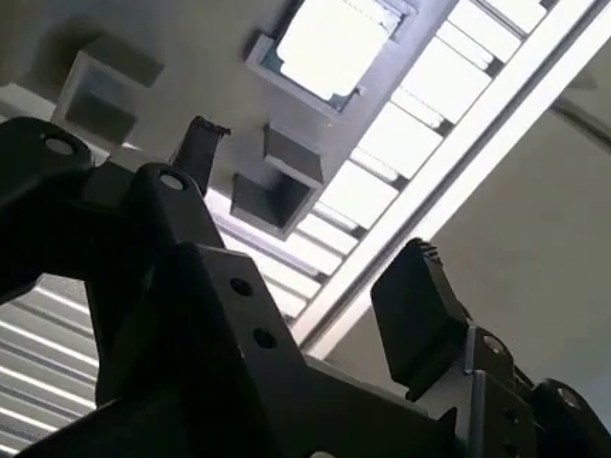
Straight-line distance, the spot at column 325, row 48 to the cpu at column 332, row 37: 0.6 cm.
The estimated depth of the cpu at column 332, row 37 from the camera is 26.0 cm.
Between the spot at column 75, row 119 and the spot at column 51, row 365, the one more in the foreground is the spot at column 75, row 119.
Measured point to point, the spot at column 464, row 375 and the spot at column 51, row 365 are 34.8 cm apart.
